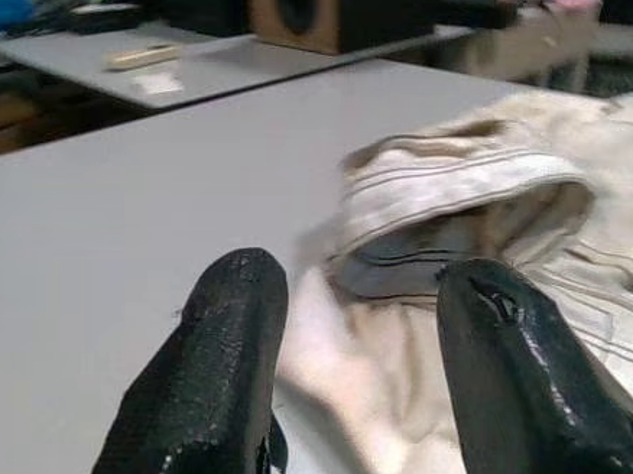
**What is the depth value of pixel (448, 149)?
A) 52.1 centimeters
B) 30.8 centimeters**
B

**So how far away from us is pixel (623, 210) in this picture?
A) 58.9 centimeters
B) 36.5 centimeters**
B

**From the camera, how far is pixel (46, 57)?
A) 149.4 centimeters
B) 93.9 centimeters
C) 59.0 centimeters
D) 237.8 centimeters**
B

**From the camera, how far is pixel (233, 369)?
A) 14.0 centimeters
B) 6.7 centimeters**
B

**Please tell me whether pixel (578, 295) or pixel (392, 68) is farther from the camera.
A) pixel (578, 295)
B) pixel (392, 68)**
B

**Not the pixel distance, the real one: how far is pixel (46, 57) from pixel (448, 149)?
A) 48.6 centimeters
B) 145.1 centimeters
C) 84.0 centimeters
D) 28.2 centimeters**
C

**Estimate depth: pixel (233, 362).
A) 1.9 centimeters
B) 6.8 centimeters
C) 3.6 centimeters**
B

